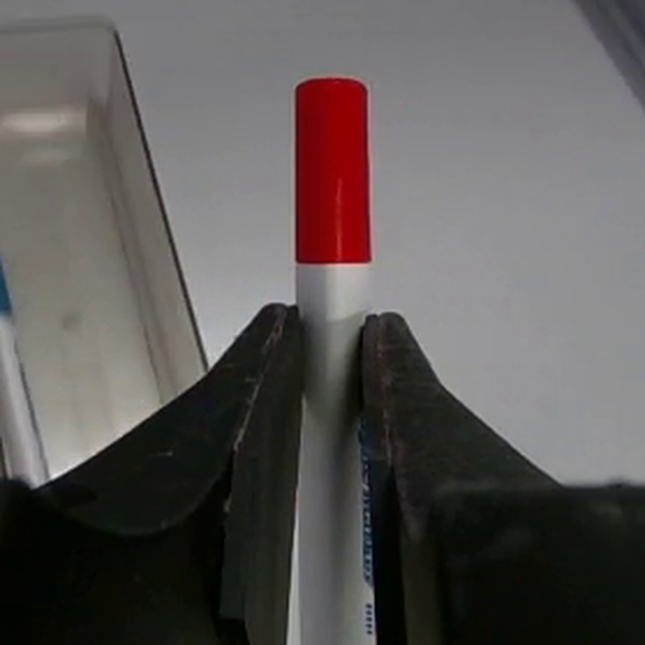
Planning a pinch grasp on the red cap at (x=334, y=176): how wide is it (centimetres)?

1.2 centimetres

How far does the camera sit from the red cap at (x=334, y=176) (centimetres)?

14.8 centimetres

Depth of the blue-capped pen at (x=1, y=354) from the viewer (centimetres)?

36.3 centimetres

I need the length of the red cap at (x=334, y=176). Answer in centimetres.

3.1 centimetres

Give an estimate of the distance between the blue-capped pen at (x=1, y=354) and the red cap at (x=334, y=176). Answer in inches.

10.4 inches

